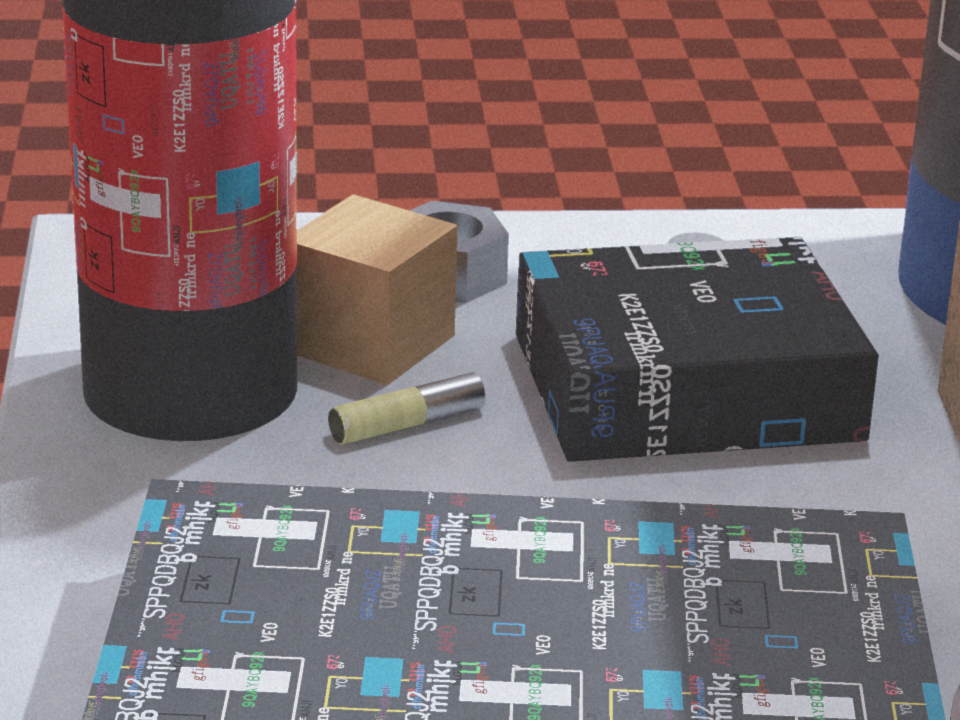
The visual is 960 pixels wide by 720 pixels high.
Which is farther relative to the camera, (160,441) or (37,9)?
(37,9)

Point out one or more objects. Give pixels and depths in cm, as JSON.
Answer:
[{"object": "box", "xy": [692, 348], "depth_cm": 69.5}, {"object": "battery", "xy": [406, 408], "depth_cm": 70.3}]

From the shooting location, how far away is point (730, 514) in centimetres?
63.1

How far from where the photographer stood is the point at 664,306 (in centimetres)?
71.6

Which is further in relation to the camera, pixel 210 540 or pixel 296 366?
pixel 296 366

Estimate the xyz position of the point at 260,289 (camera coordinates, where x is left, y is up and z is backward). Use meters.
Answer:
(0.058, 0.019, -0.688)

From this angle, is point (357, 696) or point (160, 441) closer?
point (357, 696)

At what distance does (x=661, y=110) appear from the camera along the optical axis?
2.439 m

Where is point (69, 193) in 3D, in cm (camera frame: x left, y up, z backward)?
(35.6, 14.5, -224.1)

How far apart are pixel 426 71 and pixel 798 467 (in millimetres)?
1841

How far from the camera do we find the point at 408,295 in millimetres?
726

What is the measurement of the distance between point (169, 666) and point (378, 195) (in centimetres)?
170.0

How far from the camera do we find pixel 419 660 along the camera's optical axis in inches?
22.58

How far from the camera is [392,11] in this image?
2.645 metres

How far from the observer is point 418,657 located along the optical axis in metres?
0.574

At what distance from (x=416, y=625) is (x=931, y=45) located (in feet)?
0.887

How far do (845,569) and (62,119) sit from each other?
6.072ft

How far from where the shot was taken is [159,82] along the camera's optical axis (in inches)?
25.56
